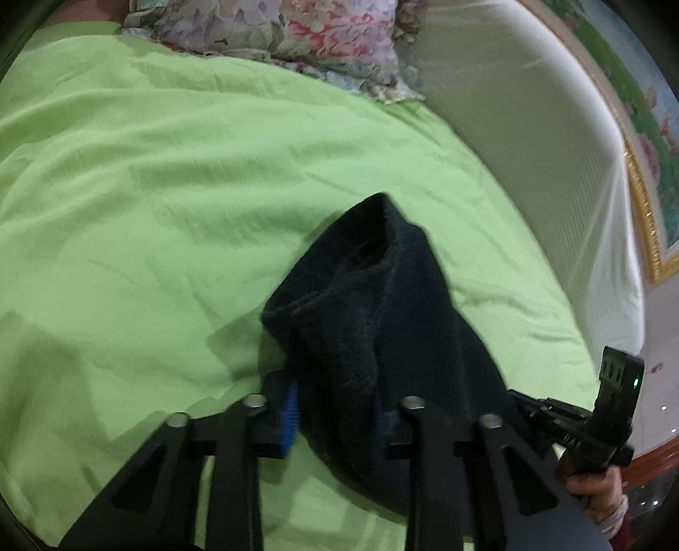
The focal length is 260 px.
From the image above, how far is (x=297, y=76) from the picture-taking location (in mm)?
232

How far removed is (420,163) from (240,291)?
287 millimetres

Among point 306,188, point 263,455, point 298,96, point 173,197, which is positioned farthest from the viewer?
point 298,96

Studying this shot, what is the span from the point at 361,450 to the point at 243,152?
0.629ft

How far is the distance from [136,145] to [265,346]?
0.480 feet

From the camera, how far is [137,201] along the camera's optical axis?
0.10m

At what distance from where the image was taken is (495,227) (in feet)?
1.15

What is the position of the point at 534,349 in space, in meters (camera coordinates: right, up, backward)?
(0.336, -0.111, -0.336)

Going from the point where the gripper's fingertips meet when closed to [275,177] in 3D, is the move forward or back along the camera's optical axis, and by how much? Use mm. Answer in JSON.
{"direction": "forward", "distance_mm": 36}

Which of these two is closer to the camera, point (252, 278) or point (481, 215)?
point (252, 278)

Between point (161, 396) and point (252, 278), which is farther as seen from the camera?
point (252, 278)

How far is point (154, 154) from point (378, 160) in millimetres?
216

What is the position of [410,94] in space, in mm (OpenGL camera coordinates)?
(134, 340, -365)

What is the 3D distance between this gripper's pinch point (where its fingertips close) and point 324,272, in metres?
0.04

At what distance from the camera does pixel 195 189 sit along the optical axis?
0.13 meters

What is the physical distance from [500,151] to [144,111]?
0.55 meters

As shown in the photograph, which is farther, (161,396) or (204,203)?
(204,203)

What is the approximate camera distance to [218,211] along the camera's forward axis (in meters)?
0.13

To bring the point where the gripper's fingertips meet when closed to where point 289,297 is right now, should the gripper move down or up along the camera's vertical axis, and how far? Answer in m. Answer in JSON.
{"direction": "up", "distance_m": 0.027}

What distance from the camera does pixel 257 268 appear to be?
0.457 feet

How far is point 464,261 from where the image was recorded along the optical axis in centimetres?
27.6

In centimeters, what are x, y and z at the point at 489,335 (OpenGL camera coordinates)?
(18.1, -6.1, -26.4)

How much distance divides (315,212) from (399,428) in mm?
145

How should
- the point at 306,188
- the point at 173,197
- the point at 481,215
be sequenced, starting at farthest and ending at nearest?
the point at 481,215, the point at 306,188, the point at 173,197

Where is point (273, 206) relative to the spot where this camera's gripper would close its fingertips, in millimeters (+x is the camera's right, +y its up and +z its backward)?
(-40, 84, -27)

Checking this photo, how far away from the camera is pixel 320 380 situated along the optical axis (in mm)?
112

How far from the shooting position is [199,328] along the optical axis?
0.352ft
